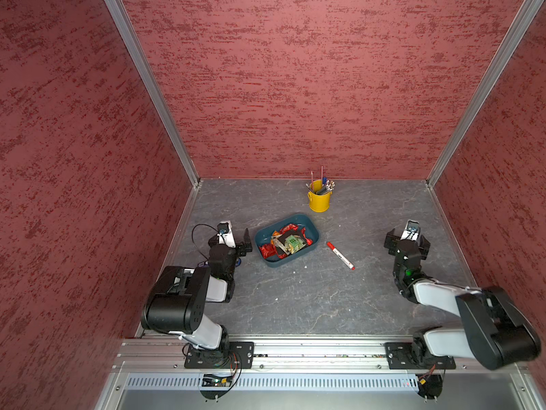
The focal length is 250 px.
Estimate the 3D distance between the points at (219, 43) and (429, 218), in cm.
106.2
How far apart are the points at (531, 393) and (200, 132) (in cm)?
143.5
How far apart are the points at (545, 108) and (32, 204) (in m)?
1.279
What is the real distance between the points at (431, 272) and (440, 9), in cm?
86.9
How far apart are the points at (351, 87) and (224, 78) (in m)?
0.458
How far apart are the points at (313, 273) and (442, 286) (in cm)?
46.0
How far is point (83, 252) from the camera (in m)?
0.631
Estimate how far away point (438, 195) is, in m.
1.229
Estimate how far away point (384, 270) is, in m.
0.943
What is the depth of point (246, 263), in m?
0.954
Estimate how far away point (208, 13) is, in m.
0.734
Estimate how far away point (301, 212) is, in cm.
111.3
